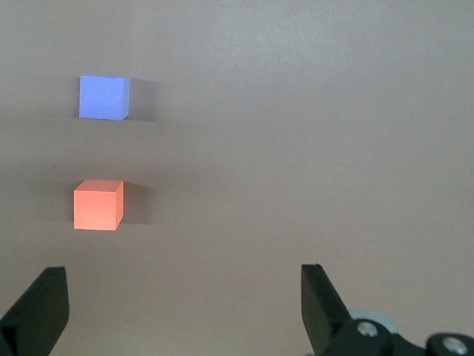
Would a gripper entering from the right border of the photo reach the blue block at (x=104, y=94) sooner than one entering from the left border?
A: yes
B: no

B: no

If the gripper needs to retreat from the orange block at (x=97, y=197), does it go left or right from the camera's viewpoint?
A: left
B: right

B: right

